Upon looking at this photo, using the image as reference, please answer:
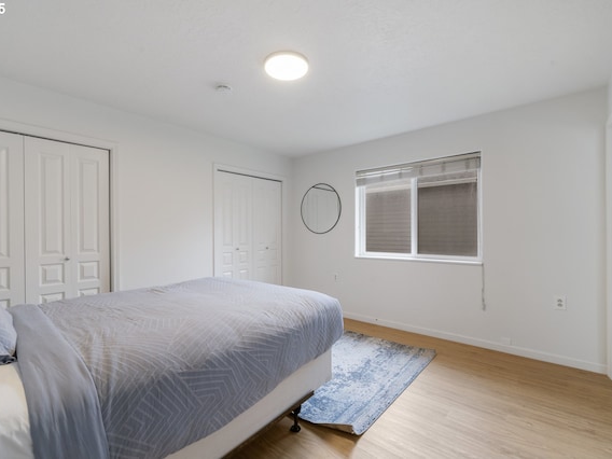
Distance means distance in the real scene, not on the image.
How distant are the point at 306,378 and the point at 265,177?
312cm

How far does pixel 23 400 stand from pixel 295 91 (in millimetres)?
2482

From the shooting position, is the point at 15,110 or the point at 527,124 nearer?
the point at 15,110

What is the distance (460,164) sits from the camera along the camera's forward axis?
3.26 metres

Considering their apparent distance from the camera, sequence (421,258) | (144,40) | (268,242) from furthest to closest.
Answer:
(268,242) → (421,258) → (144,40)

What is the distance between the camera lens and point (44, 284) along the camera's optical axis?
248 centimetres

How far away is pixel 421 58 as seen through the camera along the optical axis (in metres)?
2.04

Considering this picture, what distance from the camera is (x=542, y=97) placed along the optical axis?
8.82ft

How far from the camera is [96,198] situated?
2773mm

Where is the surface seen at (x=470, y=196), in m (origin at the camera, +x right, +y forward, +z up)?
(1.81, 3.27, 0.36)

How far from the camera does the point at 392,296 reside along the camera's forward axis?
370cm

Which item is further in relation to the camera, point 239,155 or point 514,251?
point 239,155

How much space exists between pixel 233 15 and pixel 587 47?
2.29 m

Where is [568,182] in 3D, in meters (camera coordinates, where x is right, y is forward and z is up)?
(2.32, 2.64, 0.42)

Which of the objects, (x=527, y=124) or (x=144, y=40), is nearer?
(x=144, y=40)

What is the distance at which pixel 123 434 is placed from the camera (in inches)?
37.1

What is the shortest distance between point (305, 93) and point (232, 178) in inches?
70.0

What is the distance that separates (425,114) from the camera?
3033 millimetres

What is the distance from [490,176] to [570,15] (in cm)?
157

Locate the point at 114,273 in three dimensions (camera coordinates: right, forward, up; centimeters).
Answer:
(-188, 282, -43)

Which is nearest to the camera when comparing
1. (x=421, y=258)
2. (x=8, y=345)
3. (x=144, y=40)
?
(x=8, y=345)

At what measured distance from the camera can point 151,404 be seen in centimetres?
101

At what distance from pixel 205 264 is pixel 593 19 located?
12.6 ft
